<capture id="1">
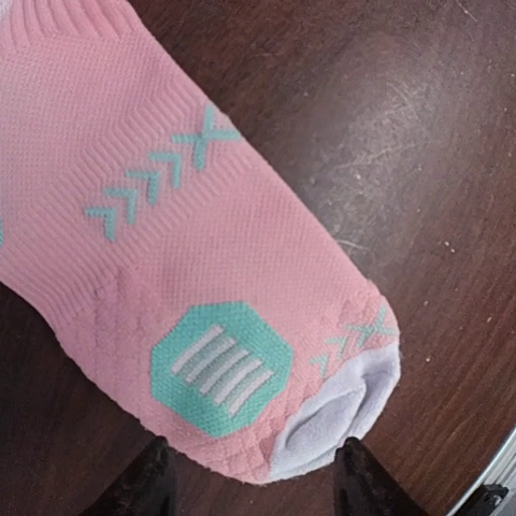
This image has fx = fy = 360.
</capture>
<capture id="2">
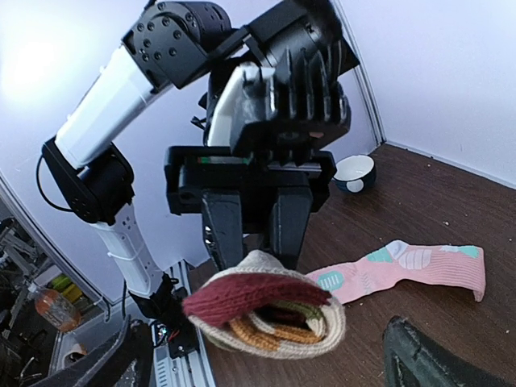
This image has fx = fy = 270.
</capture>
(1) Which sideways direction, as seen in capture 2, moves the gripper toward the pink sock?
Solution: right
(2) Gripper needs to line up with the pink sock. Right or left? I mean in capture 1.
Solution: left
